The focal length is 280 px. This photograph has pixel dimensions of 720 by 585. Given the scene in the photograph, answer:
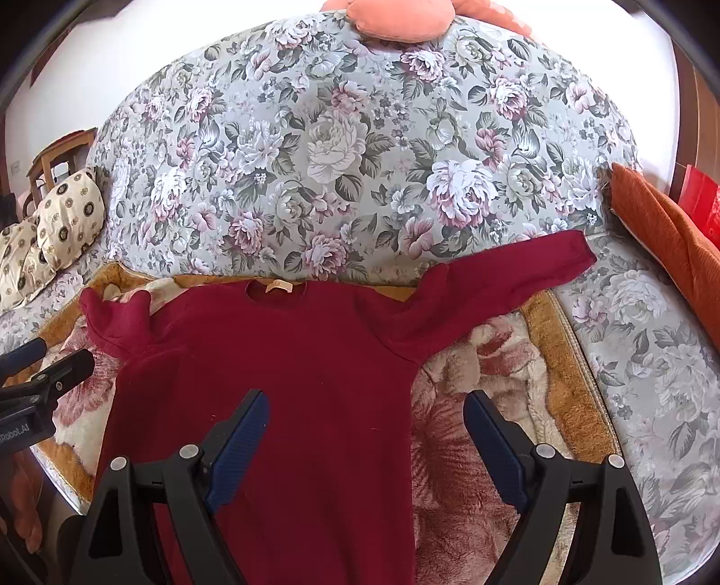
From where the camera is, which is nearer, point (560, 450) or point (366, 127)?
point (560, 450)

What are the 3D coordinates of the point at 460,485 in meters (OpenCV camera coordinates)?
(0.085, 0.145, 0.202)

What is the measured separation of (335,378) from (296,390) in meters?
0.043

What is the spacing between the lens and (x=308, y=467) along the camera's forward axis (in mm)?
214

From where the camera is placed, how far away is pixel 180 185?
0.453m

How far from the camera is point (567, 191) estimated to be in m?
0.353

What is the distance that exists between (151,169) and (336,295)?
0.557 metres

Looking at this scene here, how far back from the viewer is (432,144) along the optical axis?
38.5cm

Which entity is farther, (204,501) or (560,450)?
(560,450)

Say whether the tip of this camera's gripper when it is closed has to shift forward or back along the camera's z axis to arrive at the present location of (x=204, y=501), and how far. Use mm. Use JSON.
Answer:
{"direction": "back", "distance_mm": 75}

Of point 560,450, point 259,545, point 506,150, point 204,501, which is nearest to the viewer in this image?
point 204,501

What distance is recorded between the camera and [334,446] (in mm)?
232

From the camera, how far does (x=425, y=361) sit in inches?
11.96

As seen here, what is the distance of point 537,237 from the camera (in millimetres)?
383

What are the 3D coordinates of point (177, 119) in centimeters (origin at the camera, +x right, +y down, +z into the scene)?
(-41.0, -44.1, 38.7)

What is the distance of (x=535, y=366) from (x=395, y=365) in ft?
0.594

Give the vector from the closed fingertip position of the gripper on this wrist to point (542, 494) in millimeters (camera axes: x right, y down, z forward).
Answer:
(46, 10, -79)

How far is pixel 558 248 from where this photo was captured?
37.0 centimetres

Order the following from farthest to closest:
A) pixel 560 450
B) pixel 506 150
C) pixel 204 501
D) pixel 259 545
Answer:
pixel 506 150
pixel 560 450
pixel 259 545
pixel 204 501

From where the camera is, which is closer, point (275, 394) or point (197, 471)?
point (197, 471)

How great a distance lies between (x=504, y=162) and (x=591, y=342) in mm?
318

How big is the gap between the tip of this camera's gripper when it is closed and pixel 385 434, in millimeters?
133

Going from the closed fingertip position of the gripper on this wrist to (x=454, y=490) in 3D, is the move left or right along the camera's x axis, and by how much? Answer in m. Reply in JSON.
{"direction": "right", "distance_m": 0.078}

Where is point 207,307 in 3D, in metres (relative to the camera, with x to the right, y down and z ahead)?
(-0.240, -0.019, 0.382)

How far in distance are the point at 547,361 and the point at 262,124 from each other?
0.608m

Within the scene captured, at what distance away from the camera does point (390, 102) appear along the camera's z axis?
362 mm

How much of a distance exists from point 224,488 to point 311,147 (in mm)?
496
